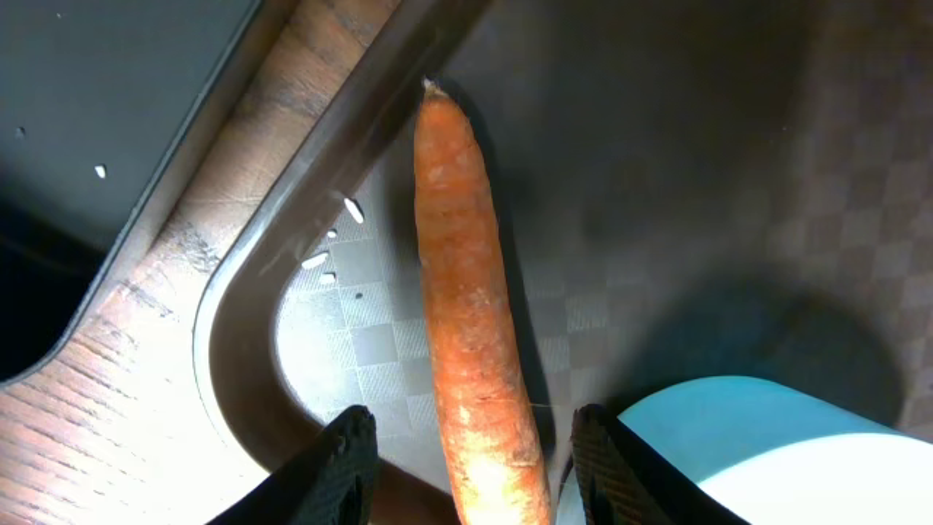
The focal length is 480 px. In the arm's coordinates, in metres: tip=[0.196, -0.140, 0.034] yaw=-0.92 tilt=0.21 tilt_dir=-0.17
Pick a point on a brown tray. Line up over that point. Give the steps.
Brown tray: pixel (707, 184)
Going straight down, the gripper lands at: (452, 373)
Error right in the picture: about 0.076 m
Error up in the picture: about 0.042 m
Picture right, in the arm's axes = (cos(yaw), sin(yaw)) = (cos(-0.92), sin(-0.92)) = (0.606, -0.796)
Picture up, in the arm's axes = (-sin(yaw), cos(yaw)) = (0.796, 0.606)
Move = error right * picture right + error up * picture up = 0.076 * (0.606, -0.796) + 0.042 * (0.796, 0.606) = (0.079, -0.035) m
New position = tip + move = (0.196, -0.140) + (0.079, -0.035) = (0.275, -0.175) m
Distance to move = sqrt(0.079^2 + (-0.035)^2) = 0.086 m
Lined up before the move (within 0.02 m)? 0.086 >= 0.02, so no
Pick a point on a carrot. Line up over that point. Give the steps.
Carrot: pixel (493, 457)
Going straight down, the gripper lands at: (452, 373)
Error right in the picture: about 0.010 m
Error up in the picture: about -0.023 m
Picture right, in the arm's axes = (cos(yaw), sin(yaw)) = (cos(-0.92), sin(-0.92)) = (0.606, -0.796)
Picture up, in the arm's axes = (-sin(yaw), cos(yaw)) = (0.796, 0.606)
Move = error right * picture right + error up * picture up = 0.010 * (0.606, -0.796) + (-0.023) * (0.796, 0.606) = (-0.012, -0.022) m
New position = tip + move = (0.196, -0.140) + (-0.012, -0.022) = (0.184, -0.162) m
Distance to move = sqrt((-0.012)^2 + (-0.022)^2) = 0.025 m
Lined up before the move (within 0.02 m)? 0.025 >= 0.02, so no
